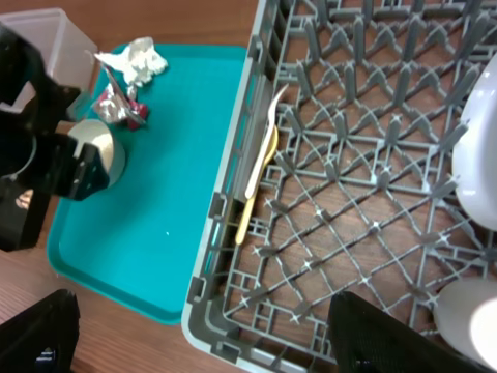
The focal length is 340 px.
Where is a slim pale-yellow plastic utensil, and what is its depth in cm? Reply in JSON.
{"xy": [245, 216], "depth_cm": 42.1}
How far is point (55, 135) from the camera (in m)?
0.363
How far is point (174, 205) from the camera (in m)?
0.505
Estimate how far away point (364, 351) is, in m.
0.076
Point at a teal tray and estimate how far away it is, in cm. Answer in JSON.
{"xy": [124, 239], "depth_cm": 53.0}
